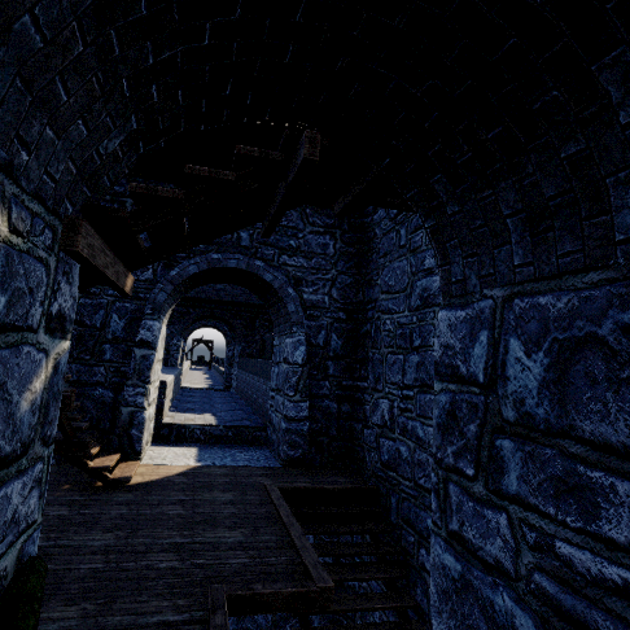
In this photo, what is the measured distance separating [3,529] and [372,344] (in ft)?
24.1

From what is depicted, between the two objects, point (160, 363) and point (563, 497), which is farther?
point (160, 363)

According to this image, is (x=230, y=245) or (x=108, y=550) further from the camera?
(x=230, y=245)

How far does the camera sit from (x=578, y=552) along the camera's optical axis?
85.6 inches

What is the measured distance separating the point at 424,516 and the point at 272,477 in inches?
113

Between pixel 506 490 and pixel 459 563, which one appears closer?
pixel 506 490

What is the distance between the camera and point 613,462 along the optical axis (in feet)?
6.67

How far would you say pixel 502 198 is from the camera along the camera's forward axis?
2.69 meters

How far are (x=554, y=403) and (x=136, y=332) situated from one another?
779 centimetres

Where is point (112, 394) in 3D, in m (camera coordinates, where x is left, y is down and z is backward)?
(4.02, 1.56, -8.15)

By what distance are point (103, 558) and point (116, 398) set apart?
4174 millimetres

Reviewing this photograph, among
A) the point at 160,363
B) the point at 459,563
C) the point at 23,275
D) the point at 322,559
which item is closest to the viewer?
the point at 23,275

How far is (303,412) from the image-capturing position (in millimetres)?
8914

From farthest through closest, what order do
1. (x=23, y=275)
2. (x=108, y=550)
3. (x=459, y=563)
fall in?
(x=108, y=550) > (x=459, y=563) > (x=23, y=275)

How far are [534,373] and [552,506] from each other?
70 centimetres

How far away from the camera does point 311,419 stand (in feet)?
30.2

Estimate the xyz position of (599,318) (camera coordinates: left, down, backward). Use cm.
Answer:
(-142, 1, -214)

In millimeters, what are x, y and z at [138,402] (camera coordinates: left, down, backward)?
(3449, 1680, -8041)

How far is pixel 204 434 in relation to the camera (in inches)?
413

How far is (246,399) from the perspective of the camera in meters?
15.7

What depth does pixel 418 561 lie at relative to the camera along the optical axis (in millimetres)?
6535

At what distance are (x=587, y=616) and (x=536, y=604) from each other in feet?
1.11

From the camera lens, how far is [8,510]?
2.10 m
